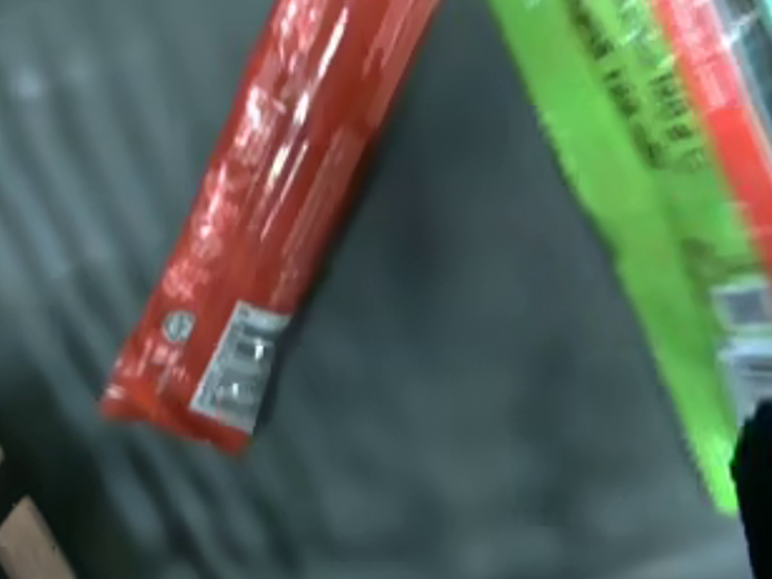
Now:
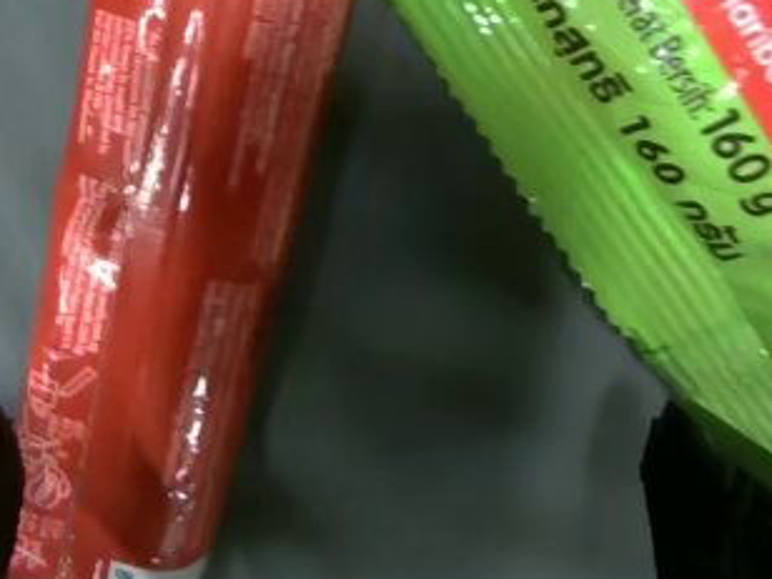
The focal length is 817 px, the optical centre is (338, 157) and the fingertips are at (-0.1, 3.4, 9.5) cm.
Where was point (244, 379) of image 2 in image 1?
[344, 196]
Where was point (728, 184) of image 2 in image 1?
[659, 117]
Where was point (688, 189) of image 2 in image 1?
[636, 118]
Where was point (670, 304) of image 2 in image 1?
[617, 193]
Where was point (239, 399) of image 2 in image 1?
[338, 209]
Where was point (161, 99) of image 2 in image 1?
[330, 12]
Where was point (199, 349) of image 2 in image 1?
[323, 170]
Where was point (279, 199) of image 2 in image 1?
[388, 86]
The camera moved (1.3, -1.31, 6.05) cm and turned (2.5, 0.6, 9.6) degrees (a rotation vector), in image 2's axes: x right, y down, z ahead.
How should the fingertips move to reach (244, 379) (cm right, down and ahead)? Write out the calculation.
Match in image 1: (344, 196)
Lens distortion: small
Corrected for the turn = (344, 196) rotated by (-2.5, -0.6, -9.6) degrees = (345, 231)
Disparity in y = 231 - 379 = -148 px
Pixels from centre = 231 - 157 = 74 px
Depth = (focal length * move down - pixels from centre * move ahead) / disparity = (817 * (-1.31) - 74 * 6.05) / (-148) = (-1070.27 - 447.7) / (-148) = -1517.97 / (-148) = 10.3 cm
Right of the camera = (x - centre x) * depth / focal length = (244 - 338) * 10.3 / 817 = -1.2 cm
Down from the camera = (y - centre y) * depth / focal length = (379 - 157) * 10.3 / 817 = 2.8 cm
Offset = (right, down, depth) - fingertips = (-1.2, 2.8, 10.3) - (-0.1, 3.4, 9.5) = (-1.1, -0.6, 0.8) cm
If I closed now, would that point be between the fingertips? maybe
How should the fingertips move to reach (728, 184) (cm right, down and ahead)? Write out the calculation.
Match in image 1: (659, 117)
Lens distortion: small
Corrected for the turn = (659, 117) rotated by (-2.5, -0.6, -9.6) degrees = (640, 101)
Disparity in x = 640 - 728 = -88 px
Pixels from centre = 640 - 338 = 302 px
Depth = (focal length * move right - pixels from centre * move ahead) / disparity = (817 * 1.3 - 302 * 6.05) / (-88) = (1062.1 - 1827.1) / (-88) = -765 / (-88) = 8.7 cm
Right of the camera = (x - centre x) * depth / focal length = (728 - 338) * 8.7 / 817 = 4.2 cm
Down from the camera = (y - centre y) * depth / focal length = (184 - 157) * 8.7 / 817 = 0.3 cm
Offset = (right, down, depth) - fingertips = (4.2, 0.3, 8.7) - (-0.1, 3.4, 9.5) = (4.3, -3.1, -0.8) cm
If I closed now, would that point be between the fingertips? no
